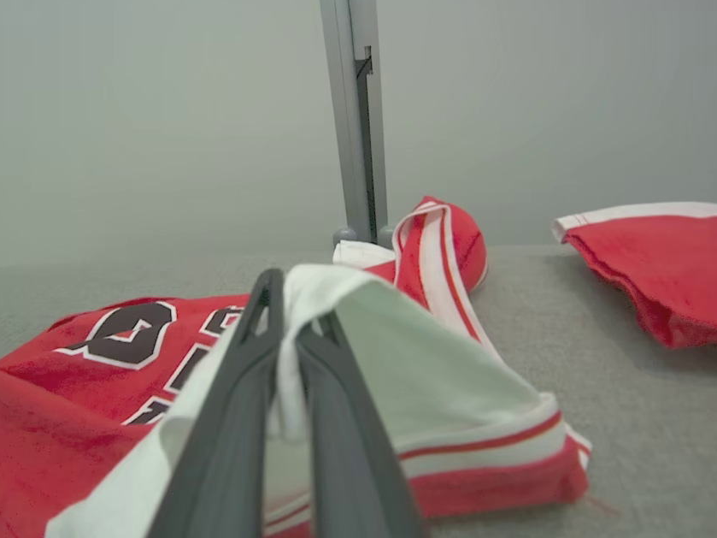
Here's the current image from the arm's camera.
What distance is pixel column 53, row 414 from the camera at?
a. 16.1 centimeters
b. 9.1 centimeters
c. 28.4 centimeters
Answer: a.
Please tell me the depth of pixel column 333, row 212 as seen from the camera.
a. 110.9 centimeters
b. 41.4 centimeters
c. 67.8 centimeters
Answer: c.
Pixel column 693, row 324 — depth?
a. 21.0 centimeters
b. 13.7 centimeters
Answer: a.
how far away is pixel column 328, row 62 from the camera in this shot
a. 87.0 centimeters
b. 36.2 centimeters
c. 56.1 centimeters
Answer: c.
Give the depth of pixel column 101, row 116 relative to the camera.
a. 187.0 centimeters
b. 62.1 centimeters
c. 107.8 centimeters
d. 324.4 centimeters
Answer: b.
Pixel column 467, row 94 and pixel column 643, row 423: which one is nearer to the camera?
a. pixel column 643, row 423
b. pixel column 467, row 94
Answer: a.
